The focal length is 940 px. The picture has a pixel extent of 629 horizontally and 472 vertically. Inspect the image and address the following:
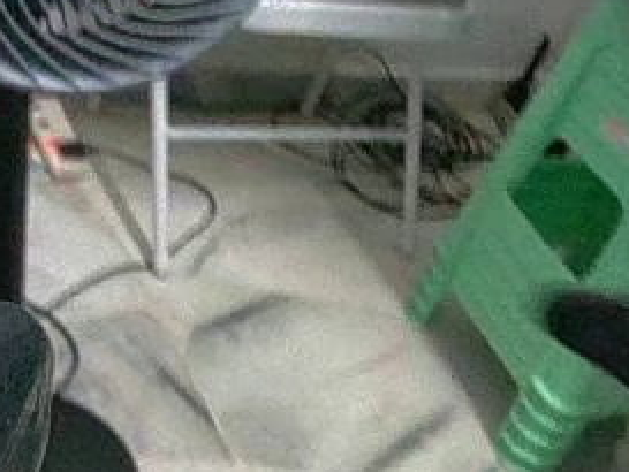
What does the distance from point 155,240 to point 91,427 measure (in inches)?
12.57

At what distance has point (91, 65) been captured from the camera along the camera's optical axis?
1.780 feet

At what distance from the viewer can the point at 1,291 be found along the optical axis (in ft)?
2.50

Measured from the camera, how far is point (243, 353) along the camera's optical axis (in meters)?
1.18

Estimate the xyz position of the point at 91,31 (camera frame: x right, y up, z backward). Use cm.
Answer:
(-12.8, 11.6, -53.7)

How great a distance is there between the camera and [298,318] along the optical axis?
1264 mm

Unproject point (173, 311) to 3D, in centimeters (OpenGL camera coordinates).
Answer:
(-18.4, -10.0, -120.5)

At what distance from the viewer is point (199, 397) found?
110.6 centimetres

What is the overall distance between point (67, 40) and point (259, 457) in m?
0.64

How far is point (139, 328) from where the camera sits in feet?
3.82

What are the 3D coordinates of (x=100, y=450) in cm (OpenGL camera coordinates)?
(-23.2, -23.1, -98.7)

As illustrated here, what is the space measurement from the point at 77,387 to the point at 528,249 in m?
0.56

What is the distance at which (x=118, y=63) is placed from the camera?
54.7 cm

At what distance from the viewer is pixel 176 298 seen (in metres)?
1.23

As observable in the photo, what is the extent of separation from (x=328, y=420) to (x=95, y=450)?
0.964 feet

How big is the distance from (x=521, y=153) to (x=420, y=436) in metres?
0.38

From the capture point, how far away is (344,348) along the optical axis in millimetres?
1246
